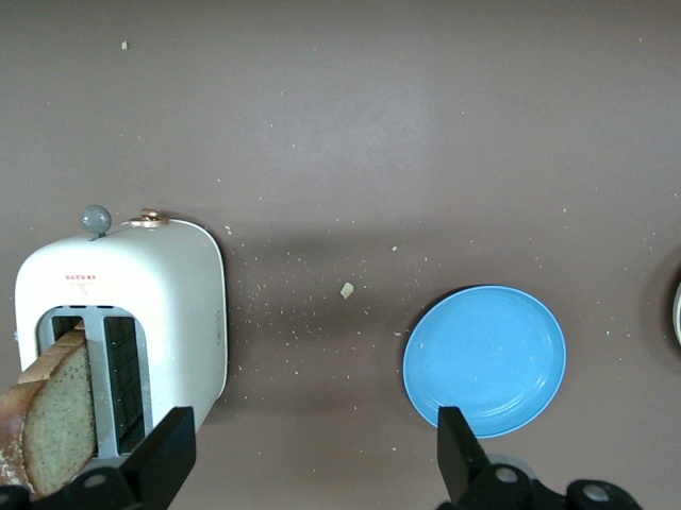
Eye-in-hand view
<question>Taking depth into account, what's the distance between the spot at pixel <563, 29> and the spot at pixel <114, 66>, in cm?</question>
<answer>48.8 cm.</answer>
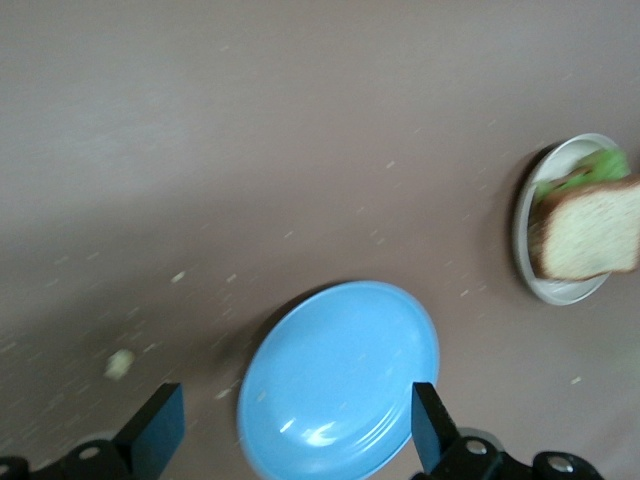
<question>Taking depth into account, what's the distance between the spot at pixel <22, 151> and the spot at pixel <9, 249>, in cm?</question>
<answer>6.3 cm.</answer>
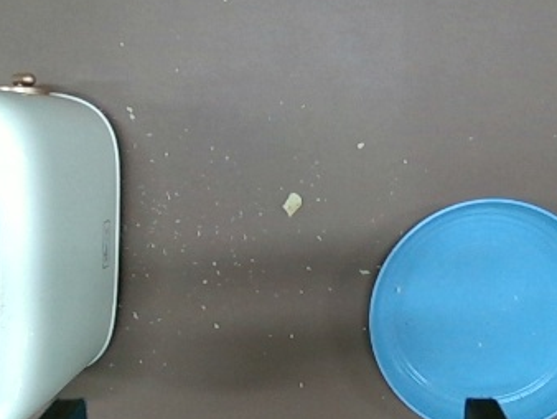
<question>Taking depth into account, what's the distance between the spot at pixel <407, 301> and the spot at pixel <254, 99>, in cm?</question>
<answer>21.1 cm.</answer>
